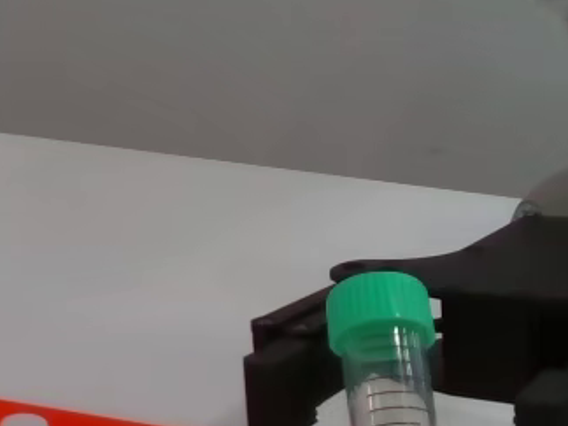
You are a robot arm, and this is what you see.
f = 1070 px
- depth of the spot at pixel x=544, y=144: 1175 millimetres.
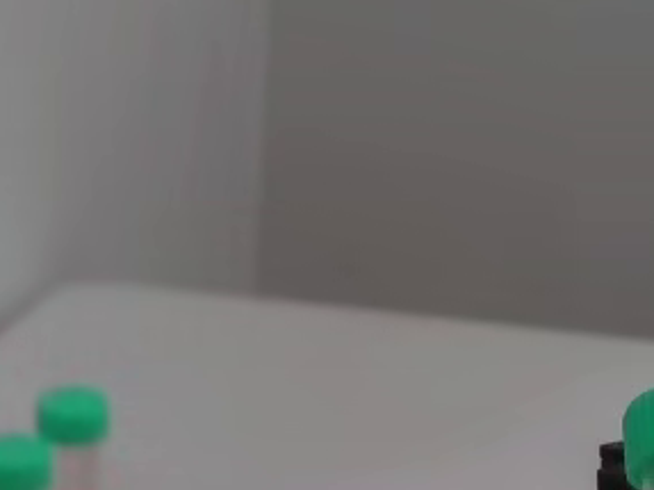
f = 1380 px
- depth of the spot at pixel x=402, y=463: 660 millimetres.
